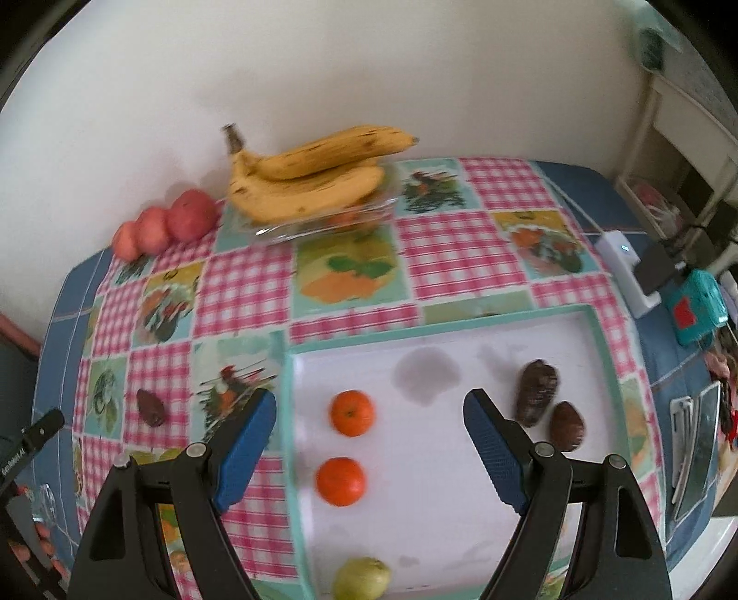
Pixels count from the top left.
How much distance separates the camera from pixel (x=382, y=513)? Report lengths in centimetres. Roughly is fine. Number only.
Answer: 19
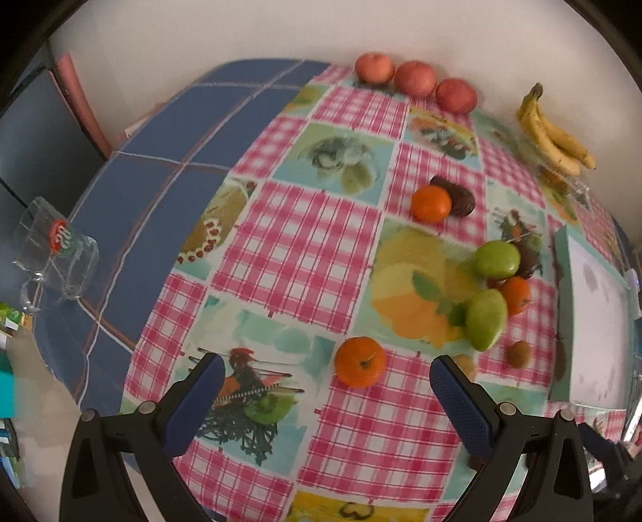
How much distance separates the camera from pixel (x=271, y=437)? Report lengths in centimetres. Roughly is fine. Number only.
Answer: 15
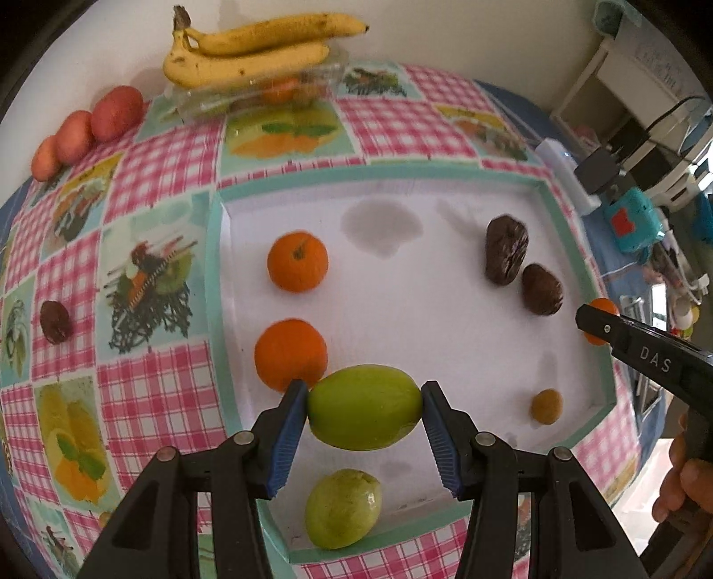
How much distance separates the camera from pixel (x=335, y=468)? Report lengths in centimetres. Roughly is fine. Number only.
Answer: 14
